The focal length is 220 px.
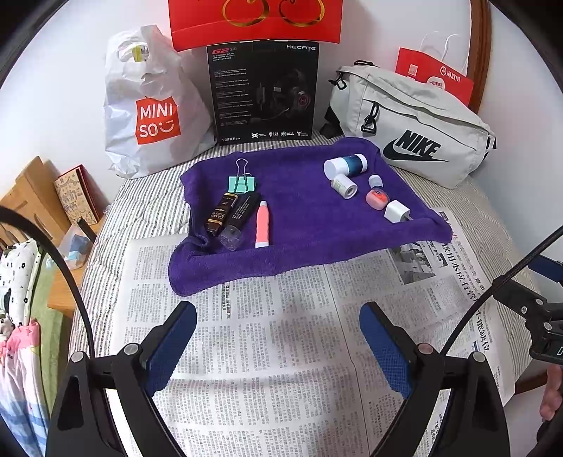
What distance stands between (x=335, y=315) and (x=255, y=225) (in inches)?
6.08

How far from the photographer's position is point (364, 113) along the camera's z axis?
340mm

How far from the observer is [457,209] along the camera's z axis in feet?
1.061

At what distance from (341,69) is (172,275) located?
50.0cm

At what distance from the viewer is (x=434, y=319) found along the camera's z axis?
0.200m

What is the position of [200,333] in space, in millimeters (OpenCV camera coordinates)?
(-82, 94, 203)

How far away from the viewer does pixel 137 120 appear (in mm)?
279

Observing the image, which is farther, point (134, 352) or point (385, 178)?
point (385, 178)

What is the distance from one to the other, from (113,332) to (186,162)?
0.353 metres

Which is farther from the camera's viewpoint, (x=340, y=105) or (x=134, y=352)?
(x=340, y=105)

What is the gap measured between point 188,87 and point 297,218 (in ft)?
0.981

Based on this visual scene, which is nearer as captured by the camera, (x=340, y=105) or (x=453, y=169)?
(x=453, y=169)

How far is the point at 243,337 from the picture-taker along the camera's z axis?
203mm

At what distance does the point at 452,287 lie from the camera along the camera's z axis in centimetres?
22.4

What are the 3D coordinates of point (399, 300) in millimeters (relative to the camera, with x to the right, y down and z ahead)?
(144, 67, 222)

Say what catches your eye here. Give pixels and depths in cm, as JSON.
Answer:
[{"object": "pen", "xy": [262, 225], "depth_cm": 27.2}, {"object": "clip", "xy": [242, 183], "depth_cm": 32.2}, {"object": "charger", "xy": [397, 211], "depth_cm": 26.9}, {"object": "box", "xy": [264, 91], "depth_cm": 34.8}, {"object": "towel", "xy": [302, 225], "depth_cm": 28.8}, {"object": "newspaper", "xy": [267, 352], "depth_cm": 19.3}]

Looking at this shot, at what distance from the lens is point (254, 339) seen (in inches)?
7.93

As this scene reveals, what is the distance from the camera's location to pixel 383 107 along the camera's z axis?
1.044 feet
